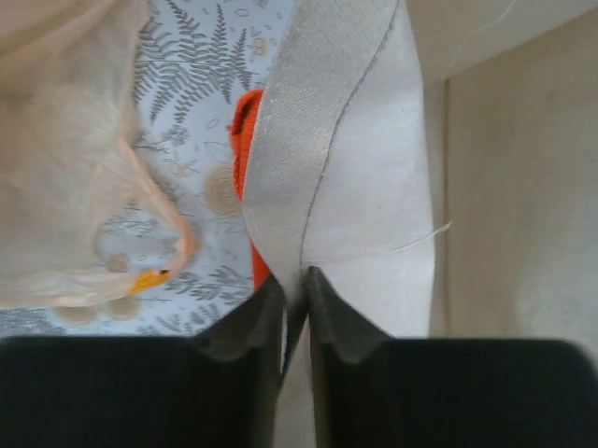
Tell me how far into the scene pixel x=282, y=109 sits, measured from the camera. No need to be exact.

Pixel x=282, y=109 is at a depth of 10cm.

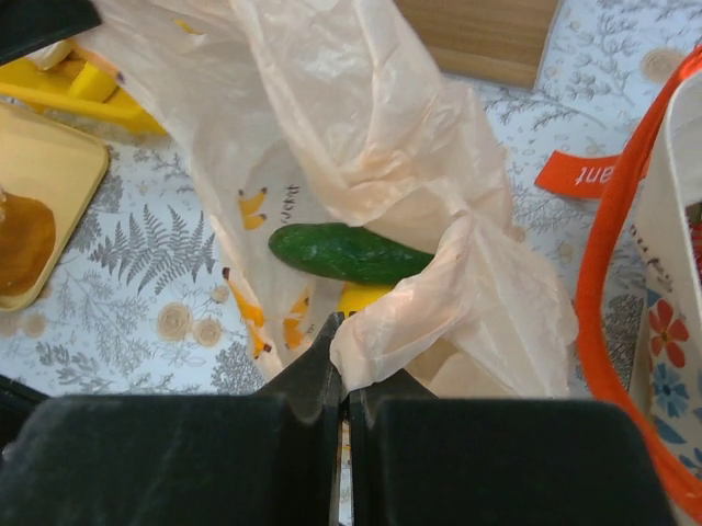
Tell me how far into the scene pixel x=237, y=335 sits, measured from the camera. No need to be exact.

Pixel x=237, y=335 is at a depth of 42cm.

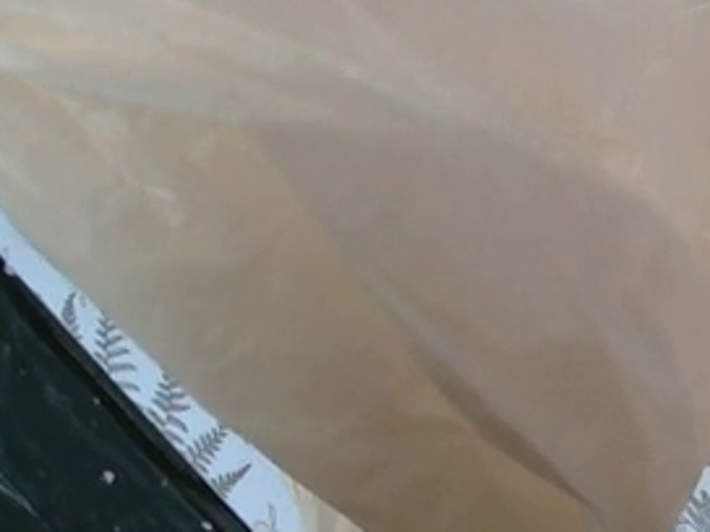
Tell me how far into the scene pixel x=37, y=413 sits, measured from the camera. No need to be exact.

Pixel x=37, y=413 is at a depth of 50cm.

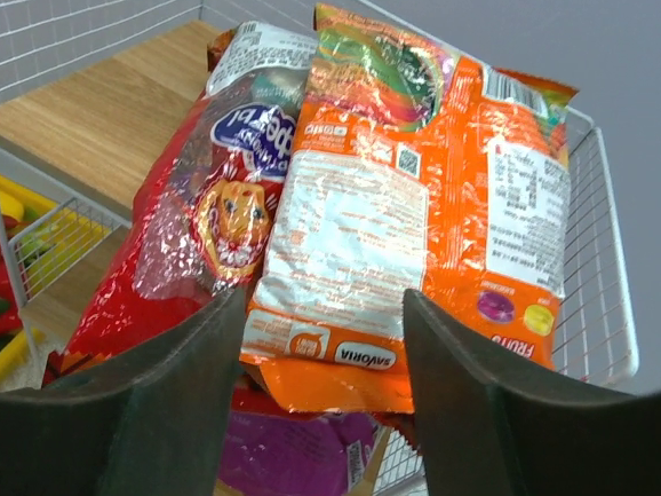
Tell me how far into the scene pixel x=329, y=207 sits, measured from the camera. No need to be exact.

Pixel x=329, y=207 is at a depth of 16cm.

